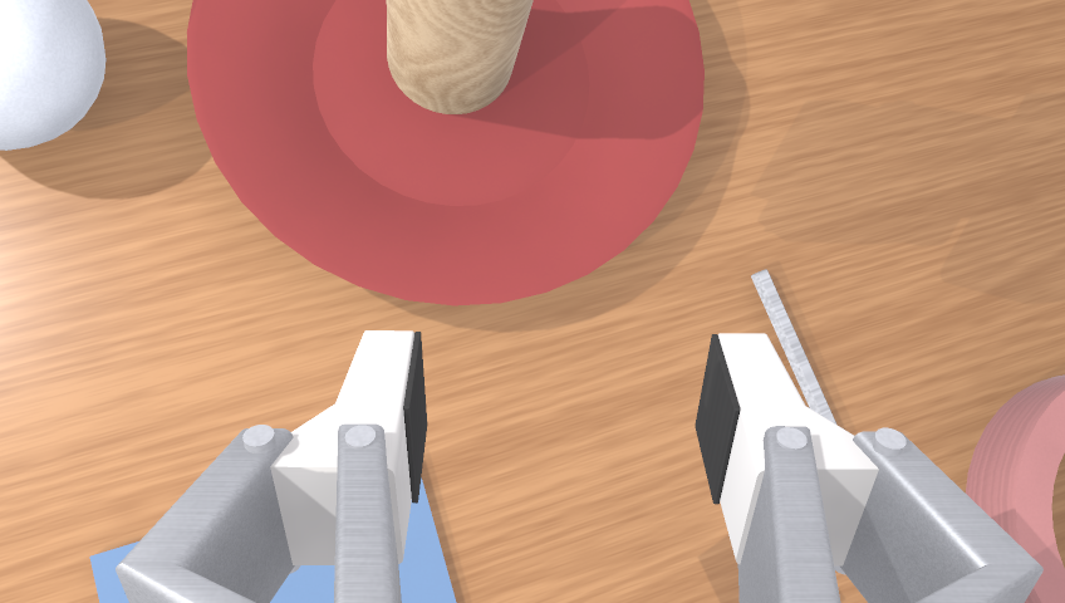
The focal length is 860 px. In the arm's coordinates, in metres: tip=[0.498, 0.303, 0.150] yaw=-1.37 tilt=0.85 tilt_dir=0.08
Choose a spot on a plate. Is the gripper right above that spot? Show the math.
Plate: at (450, 176)
Spot straight below the gripper: (495, 420)
Gap right in the image ≈ -0.016 m
Gap up in the image ≈ 0.078 m
Image right, in the arm's axes = (cos(yaw), sin(yaw)) = (cos(-1.37), sin(-1.37)) = (0.199, -0.980)
Image up, in the arm's axes = (-sin(yaw), cos(yaw)) = (0.980, 0.199)
Move = gap right × image right + gap up × image up = -0.016 × (0.199, -0.980) + 0.078 × (0.980, 0.199) = (0.073, 0.031) m
Goal = tip + move = (0.498, 0.303) + (0.073, 0.031) = (0.571, 0.334) m
Length of the move = √(0.073² + 0.031²) = 0.079 m
Lined up (within 0.02 m)? 0.079 ≥ 0.02, so no
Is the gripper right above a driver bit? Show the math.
Driver bit: at (791, 344)
Spot straight below the gripper: (495, 420)
Gap right in the image ≈ 0.097 m
Gap up in the image ≈ 0.026 m
Image right, in the arm's axes = (cos(yaw), sin(yaw)) = (cos(-1.37), sin(-1.37)) = (0.199, -0.980)
Image up, in the arm's axes = (-sin(yaw), cos(yaw)) = (0.980, 0.199)
Move = gap right × image right + gap up × image up = 0.097 × (0.199, -0.980) + 0.026 × (0.980, 0.199) = (0.045, -0.090) m
Goal = tip + move = (0.498, 0.303) + (0.045, -0.090) = (0.543, 0.213) m
Length of the move = √(0.045² + (-0.090)²) = 0.101 m
Lined up (within 0.02 m)? 0.101 ≥ 0.02, so no
